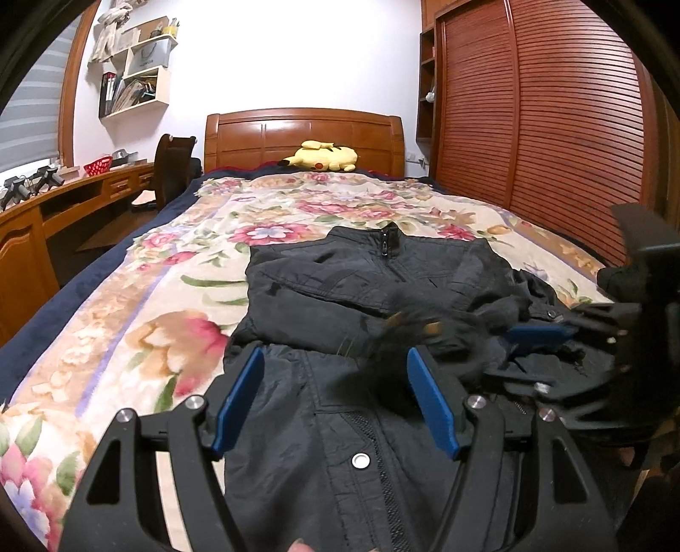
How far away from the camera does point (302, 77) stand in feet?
4.837

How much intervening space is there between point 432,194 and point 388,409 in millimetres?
1217

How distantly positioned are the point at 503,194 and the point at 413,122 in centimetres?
118.7

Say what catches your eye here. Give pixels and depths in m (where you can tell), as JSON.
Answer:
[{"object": "black jacket", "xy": [340, 276], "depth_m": 0.377}, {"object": "slatted wardrobe", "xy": [553, 106]}, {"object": "wooden headboard", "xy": [304, 132], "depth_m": 1.612}, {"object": "yellow plush toy", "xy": [321, 156], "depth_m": 1.503}, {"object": "flowered bedspread", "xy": [170, 306], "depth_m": 0.337}, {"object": "chair", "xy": [172, 166], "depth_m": 1.010}]

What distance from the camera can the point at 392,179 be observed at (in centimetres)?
167.6

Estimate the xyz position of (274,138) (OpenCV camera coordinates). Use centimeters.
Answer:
(-43.3, -100.2, 158.1)

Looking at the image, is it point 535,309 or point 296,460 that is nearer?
point 296,460

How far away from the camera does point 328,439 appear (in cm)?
17.9

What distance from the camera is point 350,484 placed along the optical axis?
141mm

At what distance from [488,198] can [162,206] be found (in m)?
1.614

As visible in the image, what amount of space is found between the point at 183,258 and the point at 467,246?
2.090ft

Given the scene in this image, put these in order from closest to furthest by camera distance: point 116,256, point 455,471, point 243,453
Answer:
point 455,471 < point 243,453 < point 116,256

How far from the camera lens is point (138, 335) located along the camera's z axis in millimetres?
272

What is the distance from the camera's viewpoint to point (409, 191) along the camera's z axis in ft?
4.398

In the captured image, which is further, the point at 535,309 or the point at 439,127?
the point at 439,127

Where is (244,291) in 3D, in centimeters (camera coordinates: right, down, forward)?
(-14.3, 1.5, 38.5)

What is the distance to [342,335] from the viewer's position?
283 mm

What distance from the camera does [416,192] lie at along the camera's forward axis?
1274 millimetres
